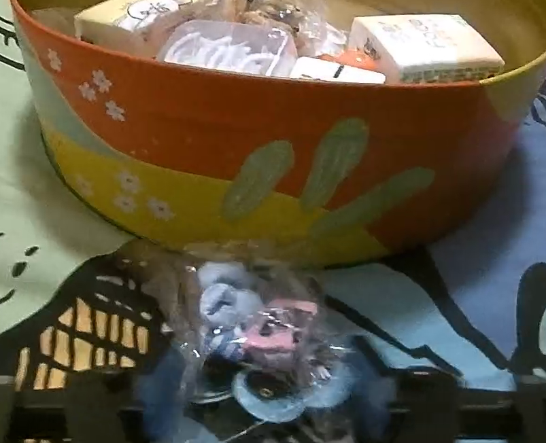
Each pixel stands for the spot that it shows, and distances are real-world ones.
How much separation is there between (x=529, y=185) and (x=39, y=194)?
0.225 metres

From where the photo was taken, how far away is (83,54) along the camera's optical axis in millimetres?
142

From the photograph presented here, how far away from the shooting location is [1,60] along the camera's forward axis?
0.877ft

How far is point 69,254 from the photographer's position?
18.1 cm

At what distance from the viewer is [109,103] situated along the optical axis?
0.494ft

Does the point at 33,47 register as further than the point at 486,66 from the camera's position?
No

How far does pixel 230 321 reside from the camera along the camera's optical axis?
5.29 inches

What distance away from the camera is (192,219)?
0.572 ft

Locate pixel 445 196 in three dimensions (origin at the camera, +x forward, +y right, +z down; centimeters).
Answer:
(17.9, 6.3, -0.9)

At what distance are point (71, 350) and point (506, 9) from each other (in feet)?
0.904

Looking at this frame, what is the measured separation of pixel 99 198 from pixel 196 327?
0.265ft

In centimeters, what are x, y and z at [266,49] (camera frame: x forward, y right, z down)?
(19.8, -0.3, -6.9)

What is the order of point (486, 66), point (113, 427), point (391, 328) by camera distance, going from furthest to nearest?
point (486, 66) > point (391, 328) > point (113, 427)

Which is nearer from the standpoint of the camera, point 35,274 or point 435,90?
point 435,90

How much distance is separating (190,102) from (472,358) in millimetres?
124

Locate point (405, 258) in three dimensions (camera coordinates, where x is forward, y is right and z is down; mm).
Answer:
(192, 51, 14)

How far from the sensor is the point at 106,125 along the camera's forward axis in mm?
158

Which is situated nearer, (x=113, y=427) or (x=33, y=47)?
(x=113, y=427)

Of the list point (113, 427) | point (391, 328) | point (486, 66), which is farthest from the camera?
point (486, 66)

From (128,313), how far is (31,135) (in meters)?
0.117

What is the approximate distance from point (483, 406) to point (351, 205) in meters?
0.091

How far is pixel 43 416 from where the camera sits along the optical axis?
3.35 inches

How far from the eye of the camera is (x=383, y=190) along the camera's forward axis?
0.538 feet
